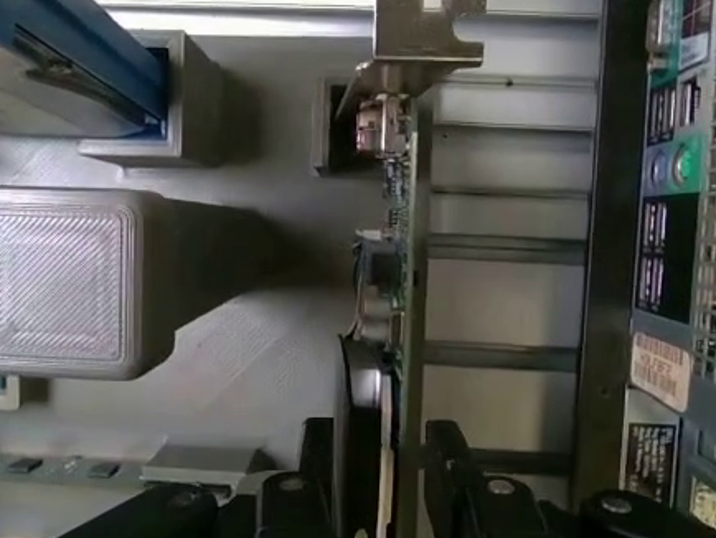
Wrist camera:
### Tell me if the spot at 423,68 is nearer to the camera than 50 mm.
no

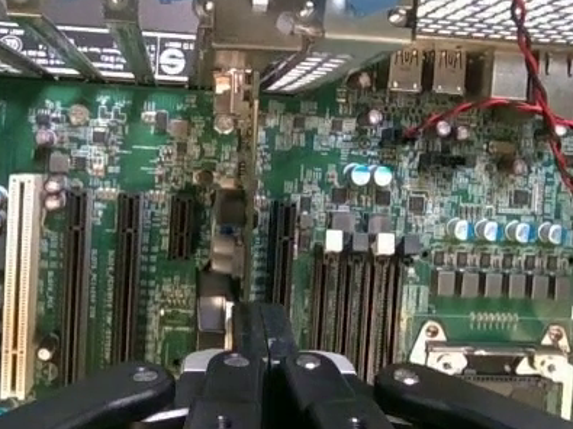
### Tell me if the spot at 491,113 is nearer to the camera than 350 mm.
yes

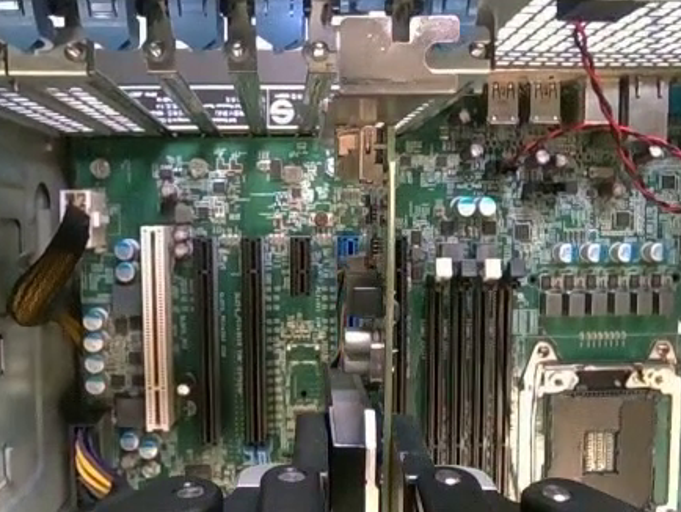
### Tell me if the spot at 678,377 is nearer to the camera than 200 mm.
no

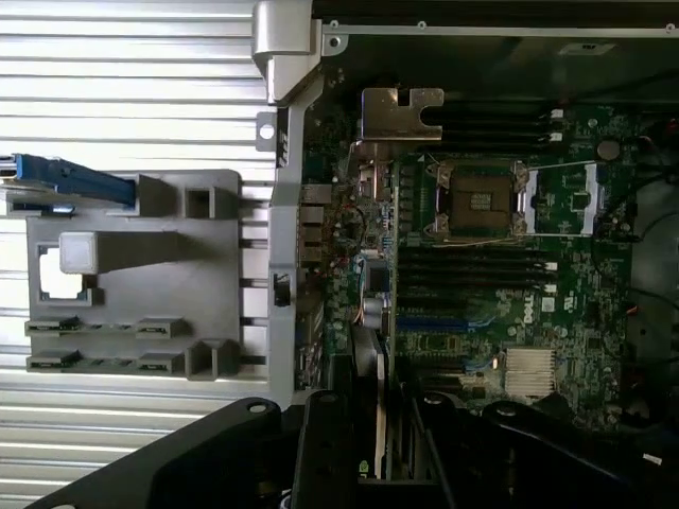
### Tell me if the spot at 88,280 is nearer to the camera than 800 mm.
yes

